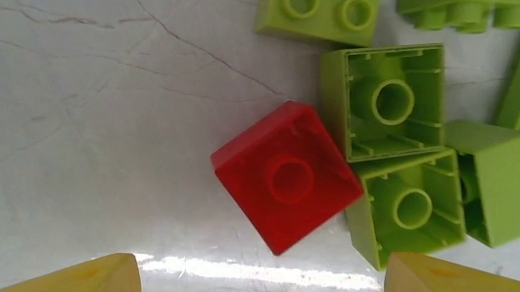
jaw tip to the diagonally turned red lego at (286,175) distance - 1.1 inches
